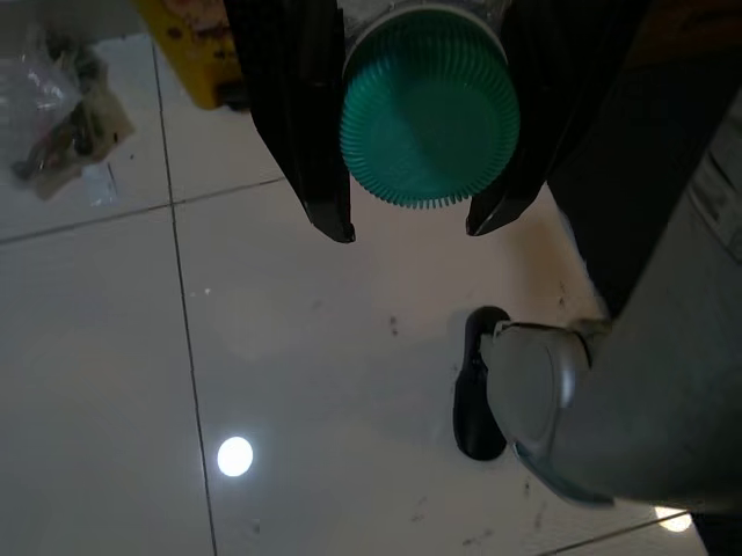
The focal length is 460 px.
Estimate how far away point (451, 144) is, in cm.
7.2
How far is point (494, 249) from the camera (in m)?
0.657
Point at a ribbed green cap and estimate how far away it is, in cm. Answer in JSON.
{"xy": [426, 107], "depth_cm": 6.8}
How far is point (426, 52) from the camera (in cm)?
6.5
